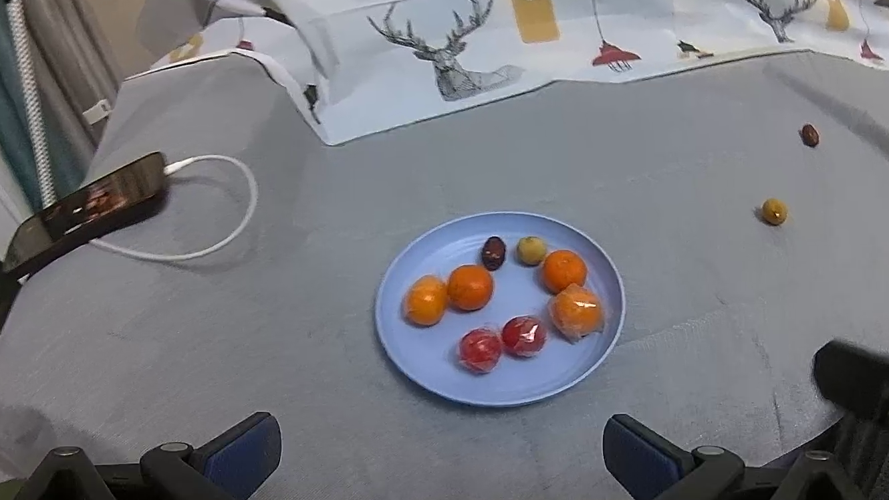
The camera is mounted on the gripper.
Q: Which way must the phone seen at (89, 210) move to reach the small yellow fruit seen at (773, 211), left or right?
A: right
Q: Based on the image, is the light blue plate seen at (407, 367) more than 94 mm across? Answer yes or no.
A: Yes.
Q: With respect to the light blue plate seen at (407, 367), what is the relative position of the phone seen at (89, 210) along the camera's left/right, up/down and forward/back axes? [mm]
A: left by 248 / up by 119 / back by 55
Q: In the picture, would the dark red date seen at (809, 134) be moved right or left to get to the light blue plate seen at (407, 367)?
A: left
Q: The small yellow fruit seen at (773, 211) is where the small yellow-green fruit seen at (531, 250) has to end up. Which way does it move, left or right?
A: right
Q: Does the dark red date seen at (809, 134) need to move down or up in the image so that it reaches the small yellow fruit seen at (773, 211)?
A: down
